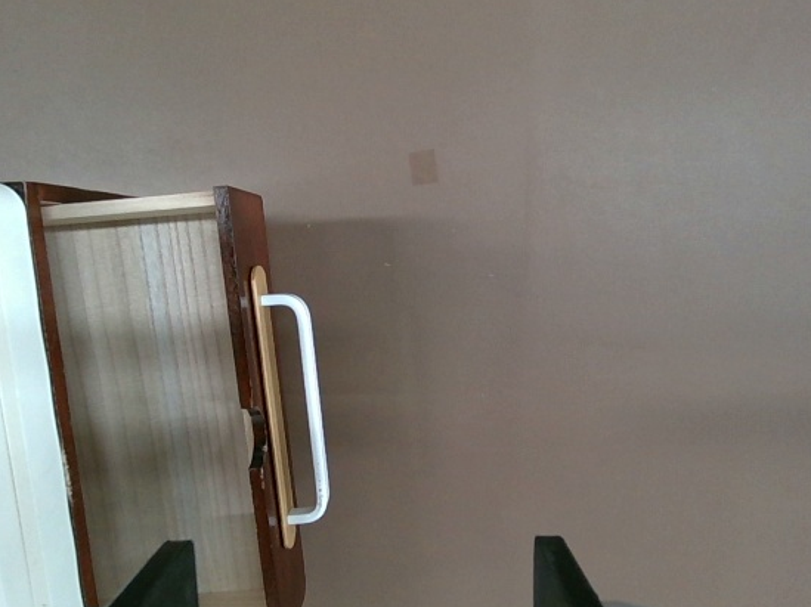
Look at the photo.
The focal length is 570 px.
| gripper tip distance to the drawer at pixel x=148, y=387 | 0.320 m |
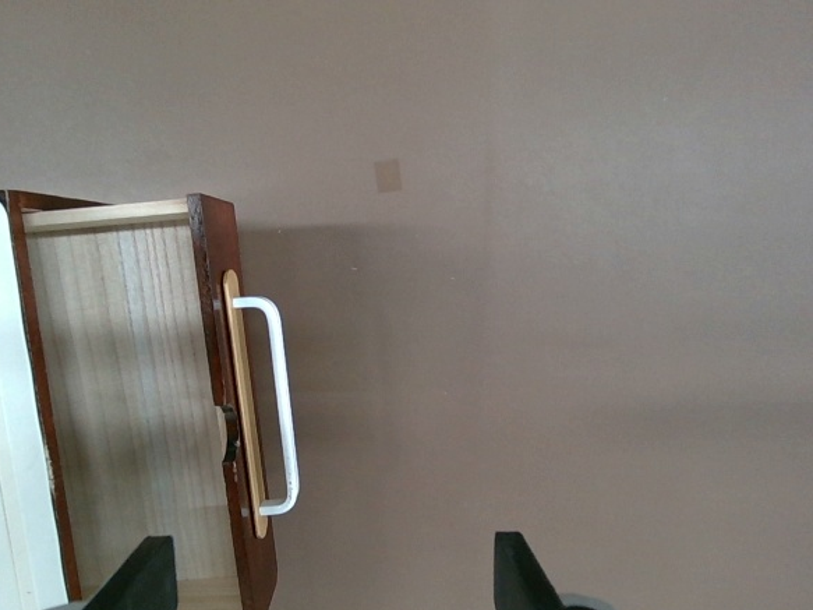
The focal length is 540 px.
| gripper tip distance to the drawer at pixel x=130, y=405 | 0.315 m |
